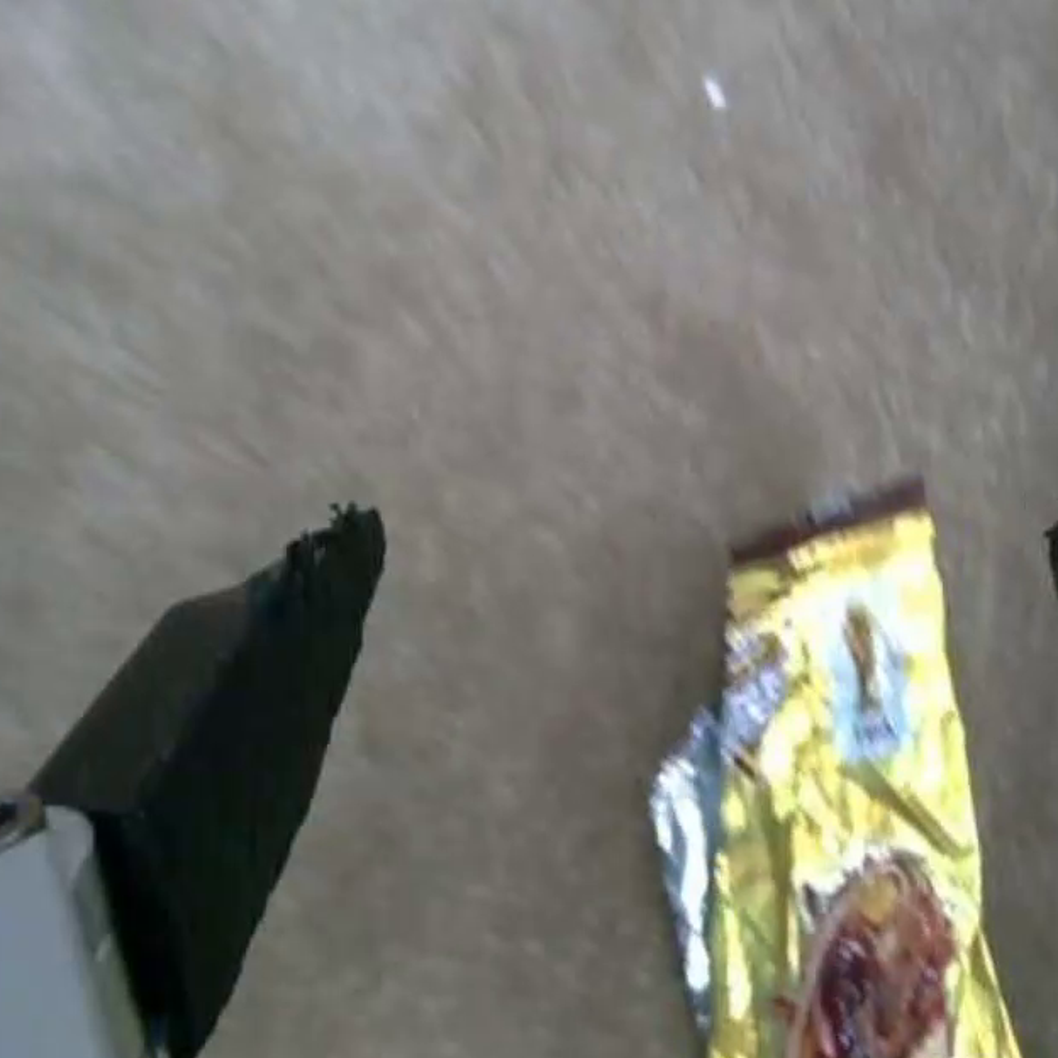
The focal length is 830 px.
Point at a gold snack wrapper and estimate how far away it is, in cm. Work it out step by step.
Location: (848, 936)
Edge pixels: (721, 820), (969, 779)
Span in pixels = √((969 − 721)² + (820 − 779)²) = 251 px
Physical span ≈ 5.7 cm
Distance from the camera = focal length × physical span ÷ span in pixels = 830 × 5.7 ÷ 251 = 18.8 cm
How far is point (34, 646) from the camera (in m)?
0.168
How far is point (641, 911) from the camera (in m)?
0.187
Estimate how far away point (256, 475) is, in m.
0.188
